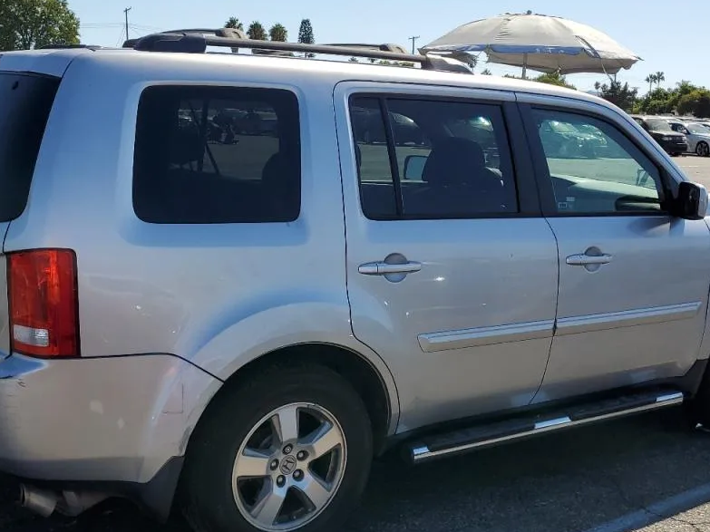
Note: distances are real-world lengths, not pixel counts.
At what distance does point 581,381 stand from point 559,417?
271 millimetres

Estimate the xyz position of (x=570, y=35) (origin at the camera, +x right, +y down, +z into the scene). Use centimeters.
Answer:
(286, -306, 1292)

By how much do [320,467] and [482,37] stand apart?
10110 mm

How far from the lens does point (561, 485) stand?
4623 millimetres

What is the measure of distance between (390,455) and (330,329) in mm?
929

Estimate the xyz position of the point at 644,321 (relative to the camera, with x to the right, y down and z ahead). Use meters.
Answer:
(1.40, 0.27, 4.68)

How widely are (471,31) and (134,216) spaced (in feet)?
35.6

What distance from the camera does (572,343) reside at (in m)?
4.41

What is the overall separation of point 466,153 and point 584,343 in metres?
1.06

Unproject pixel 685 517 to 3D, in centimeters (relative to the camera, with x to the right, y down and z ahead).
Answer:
(147, 113, 429)

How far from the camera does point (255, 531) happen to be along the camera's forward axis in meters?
3.56

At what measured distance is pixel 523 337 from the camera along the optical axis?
13.8ft

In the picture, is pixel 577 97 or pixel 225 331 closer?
pixel 225 331

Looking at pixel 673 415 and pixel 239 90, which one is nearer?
pixel 239 90

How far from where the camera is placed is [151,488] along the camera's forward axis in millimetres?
3309

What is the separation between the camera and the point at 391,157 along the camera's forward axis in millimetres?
3868

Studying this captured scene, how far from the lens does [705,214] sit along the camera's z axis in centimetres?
488

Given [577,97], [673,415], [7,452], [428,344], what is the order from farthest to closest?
[673,415] > [577,97] > [428,344] > [7,452]

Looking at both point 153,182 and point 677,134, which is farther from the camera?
point 677,134

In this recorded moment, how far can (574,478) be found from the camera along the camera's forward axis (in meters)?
4.72

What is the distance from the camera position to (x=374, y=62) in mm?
4425

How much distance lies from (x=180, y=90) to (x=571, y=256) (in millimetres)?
1922

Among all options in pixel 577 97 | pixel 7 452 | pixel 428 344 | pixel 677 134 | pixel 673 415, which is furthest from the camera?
pixel 677 134
